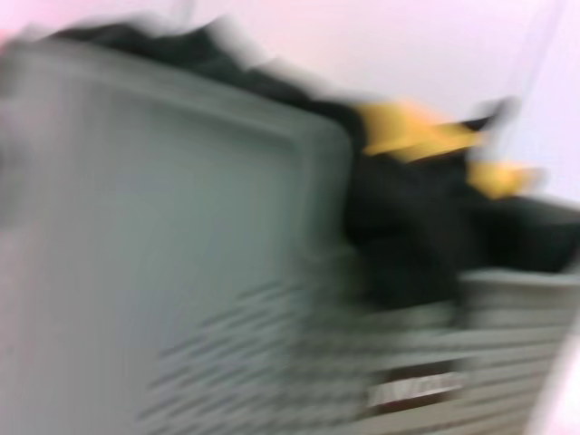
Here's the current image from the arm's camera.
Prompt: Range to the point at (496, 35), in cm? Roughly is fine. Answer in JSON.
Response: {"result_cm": 56}

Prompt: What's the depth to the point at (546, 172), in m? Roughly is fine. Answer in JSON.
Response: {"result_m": 0.63}

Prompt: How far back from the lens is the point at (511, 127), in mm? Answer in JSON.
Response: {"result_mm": 604}

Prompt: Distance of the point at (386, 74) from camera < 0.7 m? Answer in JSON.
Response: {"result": true}

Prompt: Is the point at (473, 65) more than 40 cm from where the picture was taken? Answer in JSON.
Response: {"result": true}

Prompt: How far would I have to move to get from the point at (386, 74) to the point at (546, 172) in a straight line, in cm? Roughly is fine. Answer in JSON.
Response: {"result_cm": 24}

